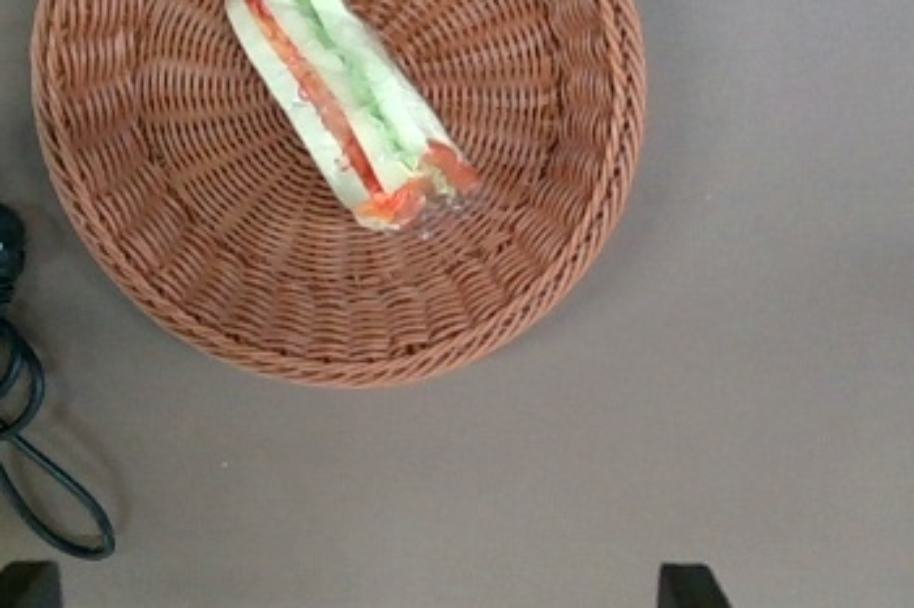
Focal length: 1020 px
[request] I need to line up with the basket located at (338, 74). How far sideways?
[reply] left: 1.3in
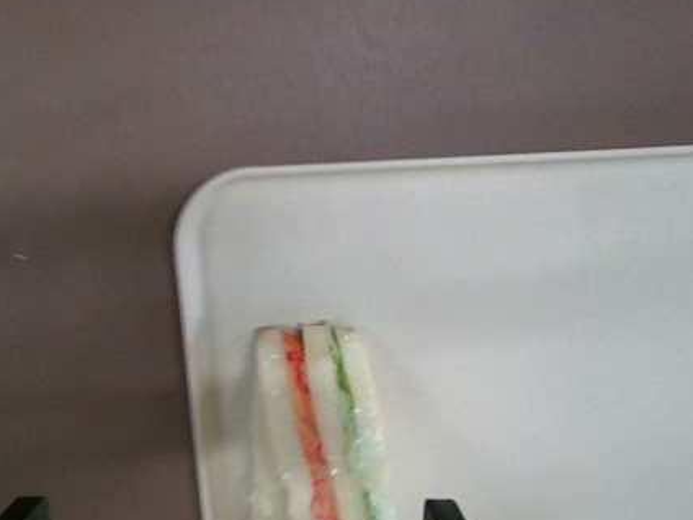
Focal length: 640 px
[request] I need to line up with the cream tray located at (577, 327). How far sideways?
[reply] right: 6.1in
